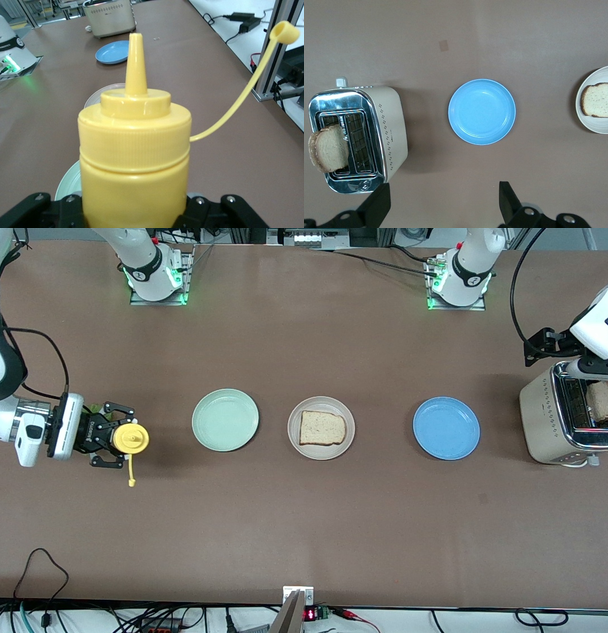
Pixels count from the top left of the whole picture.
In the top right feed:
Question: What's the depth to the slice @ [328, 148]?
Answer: ~39.2 cm

